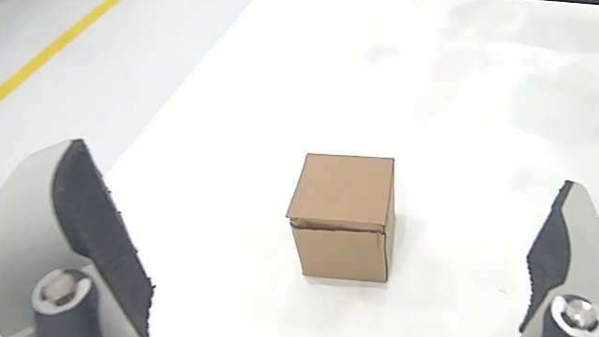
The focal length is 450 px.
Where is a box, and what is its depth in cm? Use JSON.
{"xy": [343, 203], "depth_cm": 37.2}
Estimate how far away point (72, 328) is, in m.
0.066
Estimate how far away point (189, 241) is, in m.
0.473
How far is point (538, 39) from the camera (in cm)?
62.5
